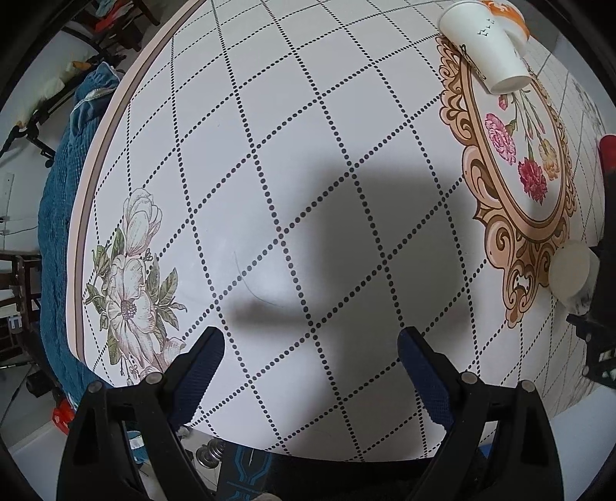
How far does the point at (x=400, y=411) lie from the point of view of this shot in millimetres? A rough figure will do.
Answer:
That's 186 mm.
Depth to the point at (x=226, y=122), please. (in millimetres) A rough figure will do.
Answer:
Maybe 183 mm.
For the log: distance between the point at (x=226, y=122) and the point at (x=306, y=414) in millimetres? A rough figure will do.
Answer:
Around 285 mm, point to point.
